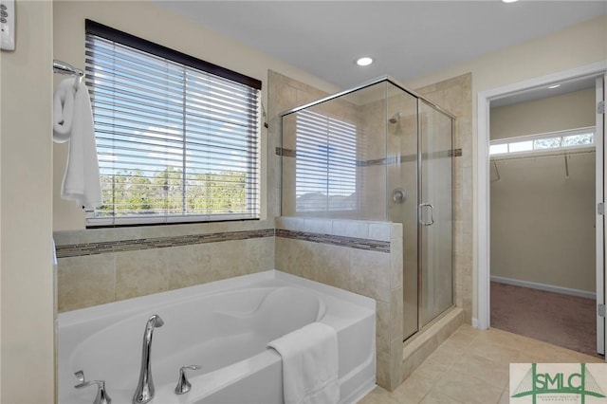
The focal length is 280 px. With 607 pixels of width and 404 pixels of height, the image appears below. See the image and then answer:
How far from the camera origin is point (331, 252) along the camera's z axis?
2064 millimetres

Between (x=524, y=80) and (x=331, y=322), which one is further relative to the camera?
(x=524, y=80)

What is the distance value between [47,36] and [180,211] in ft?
5.02

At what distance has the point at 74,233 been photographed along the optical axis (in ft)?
5.28

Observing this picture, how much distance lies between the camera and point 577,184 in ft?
11.0

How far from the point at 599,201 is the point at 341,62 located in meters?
2.32

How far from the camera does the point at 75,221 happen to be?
5.31 feet

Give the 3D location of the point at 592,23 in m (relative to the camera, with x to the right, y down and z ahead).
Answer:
(2.08, -1.29, 1.99)

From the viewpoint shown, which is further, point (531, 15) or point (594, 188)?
point (594, 188)

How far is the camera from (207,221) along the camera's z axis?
2145 millimetres

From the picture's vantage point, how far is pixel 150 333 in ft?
3.85

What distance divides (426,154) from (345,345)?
1.65 meters

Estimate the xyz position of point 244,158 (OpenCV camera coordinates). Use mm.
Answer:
(-512, -373, 2387)

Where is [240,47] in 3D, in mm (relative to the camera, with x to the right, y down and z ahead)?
(-534, -1305, 2338)

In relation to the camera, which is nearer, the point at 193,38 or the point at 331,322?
the point at 331,322

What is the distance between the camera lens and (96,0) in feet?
5.45

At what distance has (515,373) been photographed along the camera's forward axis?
5.89 ft

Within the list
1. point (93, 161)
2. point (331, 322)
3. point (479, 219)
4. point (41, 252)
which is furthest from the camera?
point (479, 219)

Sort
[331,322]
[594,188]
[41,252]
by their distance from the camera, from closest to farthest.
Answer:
[41,252] < [331,322] < [594,188]

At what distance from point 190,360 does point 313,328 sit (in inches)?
36.0

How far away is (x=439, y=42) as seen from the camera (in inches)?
90.4

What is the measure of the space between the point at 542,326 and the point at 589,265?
4.71 ft

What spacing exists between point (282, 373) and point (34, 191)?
1142 millimetres
